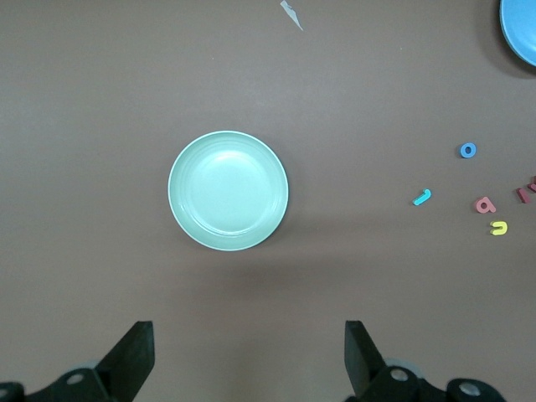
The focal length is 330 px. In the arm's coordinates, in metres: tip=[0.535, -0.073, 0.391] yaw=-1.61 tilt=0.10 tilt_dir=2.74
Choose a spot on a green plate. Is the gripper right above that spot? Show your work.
Green plate: pixel (228, 191)
Going straight down, the gripper lands at: (273, 199)
Gap right in the image ≈ -0.076 m
Gap up in the image ≈ 0.014 m
Image right, in the arm's axes = (cos(yaw), sin(yaw)) = (cos(-1.61), sin(-1.61)) = (-0.039, -0.999)
Image up, in the arm's axes = (-sin(yaw), cos(yaw)) = (0.999, -0.039)
Move = gap right × image right + gap up × image up = -0.076 × (-0.039, -0.999) + 0.014 × (0.999, -0.039) = (0.017, 0.075) m
Goal = tip + move = (0.535, -0.073) + (0.017, 0.075) = (0.552, 0.002) m
Length of the move = √(0.017² + 0.075²) = 0.077 m
Lined up (within 0.02 m)? 0.077 ≥ 0.02, so no
